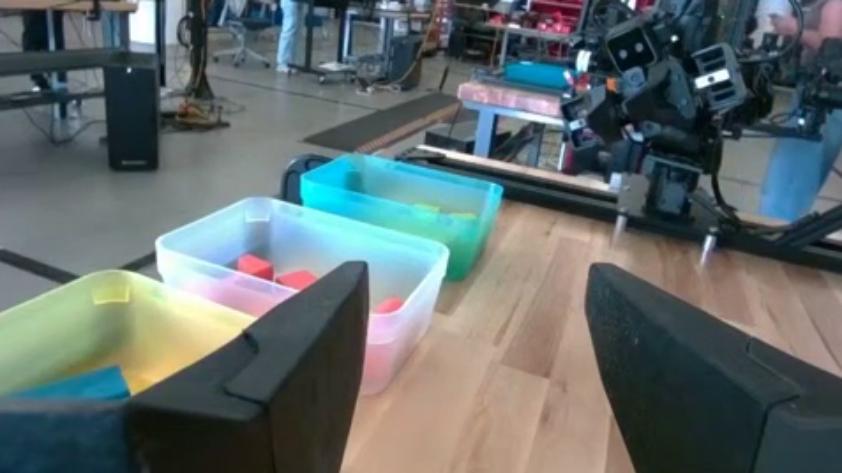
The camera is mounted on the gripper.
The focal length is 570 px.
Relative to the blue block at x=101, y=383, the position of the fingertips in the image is higher.
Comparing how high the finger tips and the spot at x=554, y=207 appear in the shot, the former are lower.
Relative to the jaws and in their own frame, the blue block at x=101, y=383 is 187 mm left, 141 mm down and 149 mm forward.
